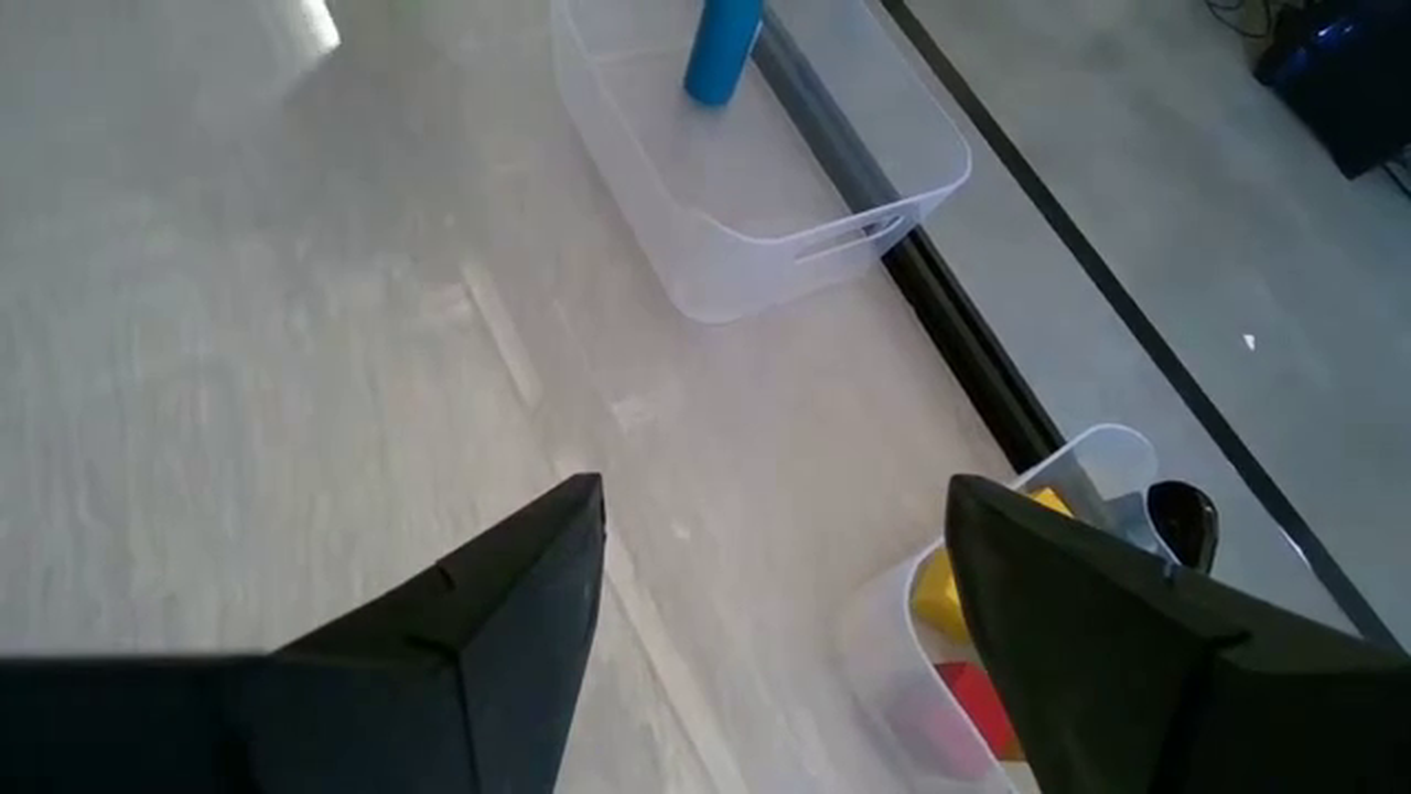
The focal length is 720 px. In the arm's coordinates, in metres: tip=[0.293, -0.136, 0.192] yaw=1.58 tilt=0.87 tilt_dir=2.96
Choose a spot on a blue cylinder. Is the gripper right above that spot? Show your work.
Blue cylinder: pixel (722, 49)
Going straight down, the gripper lands at: (622, 673)
Gap right in the picture ≈ 0.029 m
Gap up in the picture ≈ 0.304 m
Picture right, in the arm's axes = (cos(yaw), sin(yaw)) = (cos(1.58), sin(1.58)) = (-0.009, 1.000)
Picture up, in the arm's axes = (-sin(yaw), cos(yaw)) = (-1.000, -0.009)
Move = gap right × picture right + gap up × picture up = 0.029 × (-0.009, 1.000) + 0.304 × (-1.000, -0.009) = (-0.304, 0.026) m
Goal = tip + move = (0.293, -0.136) + (-0.304, 0.026) = (-0.011, -0.110) m
Length of the move = √((-0.304)² + 0.026²) = 0.305 m
Lined up (within 0.02 m)? 0.305 ≥ 0.02, so no
